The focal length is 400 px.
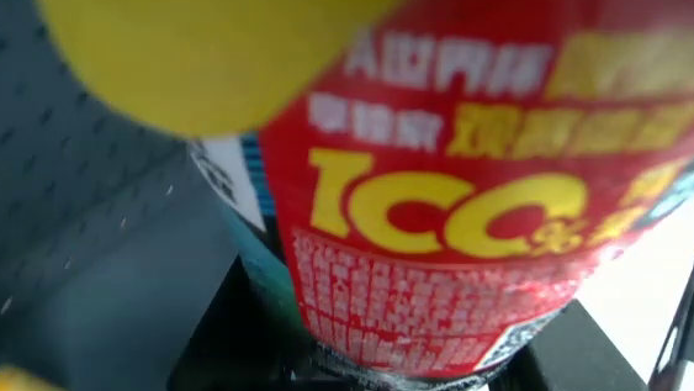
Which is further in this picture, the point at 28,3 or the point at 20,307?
the point at 20,307

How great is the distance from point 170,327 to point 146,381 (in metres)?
0.04

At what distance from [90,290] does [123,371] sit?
0.08 m

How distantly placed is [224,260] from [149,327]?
3.10 inches

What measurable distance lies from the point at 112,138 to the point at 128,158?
2.5 cm

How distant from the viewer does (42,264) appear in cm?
30.5

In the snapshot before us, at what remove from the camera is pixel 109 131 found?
0.966 feet

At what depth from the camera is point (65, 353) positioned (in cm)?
29.3

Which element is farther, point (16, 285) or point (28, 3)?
point (16, 285)

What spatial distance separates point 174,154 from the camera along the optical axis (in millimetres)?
360

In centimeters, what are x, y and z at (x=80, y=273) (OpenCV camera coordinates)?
(-22.4, 6.6, 33.5)

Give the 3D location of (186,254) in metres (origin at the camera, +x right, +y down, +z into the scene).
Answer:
(-0.142, 0.053, 0.356)

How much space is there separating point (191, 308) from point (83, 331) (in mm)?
81

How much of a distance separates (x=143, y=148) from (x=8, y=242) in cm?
11.3

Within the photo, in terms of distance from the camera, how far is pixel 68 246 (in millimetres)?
315

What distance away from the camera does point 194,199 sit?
39.3cm

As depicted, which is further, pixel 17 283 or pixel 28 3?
pixel 17 283

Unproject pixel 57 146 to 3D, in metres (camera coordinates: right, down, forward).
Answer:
(-0.193, -0.033, 0.267)

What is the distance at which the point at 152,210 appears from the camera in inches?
14.50

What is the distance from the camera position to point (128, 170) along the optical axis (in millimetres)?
329

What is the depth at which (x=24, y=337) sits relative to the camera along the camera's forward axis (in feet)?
0.98
